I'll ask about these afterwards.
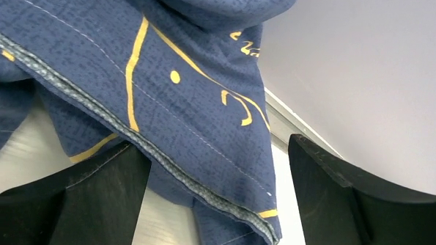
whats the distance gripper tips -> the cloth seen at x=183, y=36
0.065 metres.
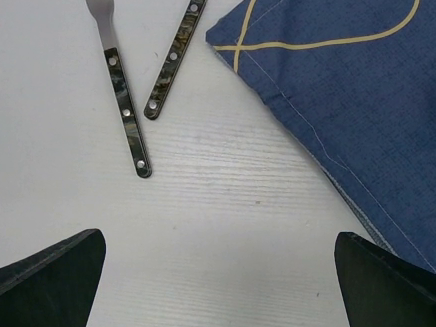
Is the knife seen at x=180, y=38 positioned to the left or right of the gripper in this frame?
Left.
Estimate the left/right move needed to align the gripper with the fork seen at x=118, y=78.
Left: 0.095 metres.
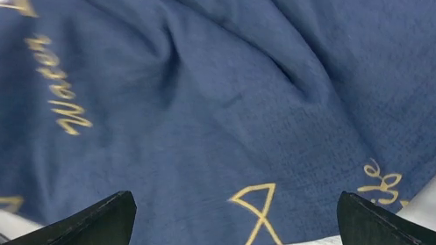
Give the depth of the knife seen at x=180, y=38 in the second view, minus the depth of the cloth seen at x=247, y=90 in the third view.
0.071 metres.
